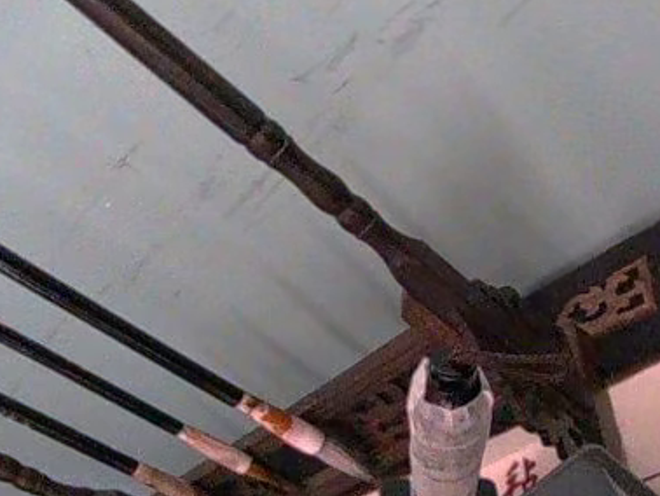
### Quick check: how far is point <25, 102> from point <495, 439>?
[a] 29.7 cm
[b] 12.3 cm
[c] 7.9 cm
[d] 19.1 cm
a

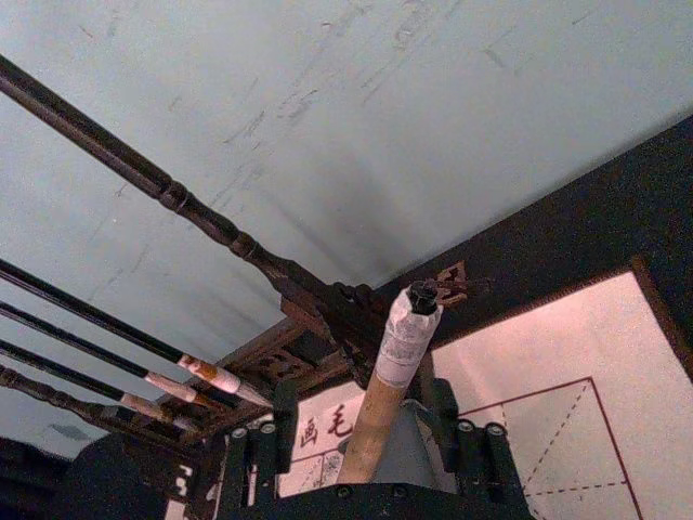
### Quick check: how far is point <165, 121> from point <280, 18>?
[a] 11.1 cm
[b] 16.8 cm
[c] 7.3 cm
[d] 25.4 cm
a

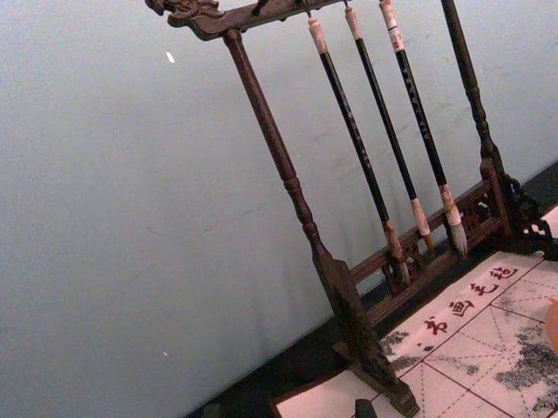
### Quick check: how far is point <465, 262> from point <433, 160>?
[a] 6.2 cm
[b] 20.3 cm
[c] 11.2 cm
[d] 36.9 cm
c

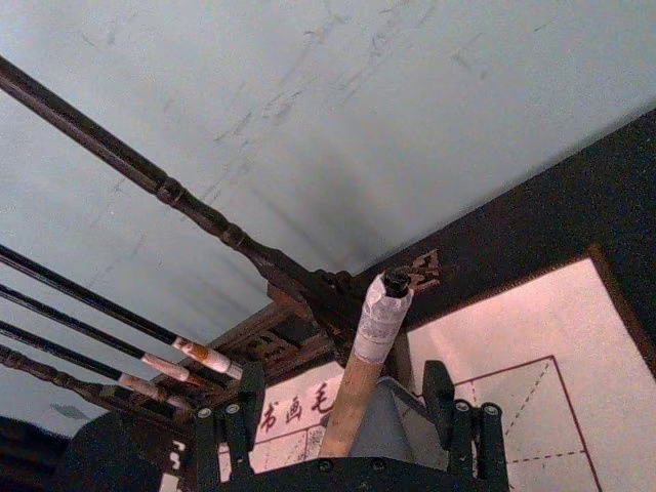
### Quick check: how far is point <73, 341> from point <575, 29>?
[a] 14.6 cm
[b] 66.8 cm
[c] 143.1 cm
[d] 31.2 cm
b

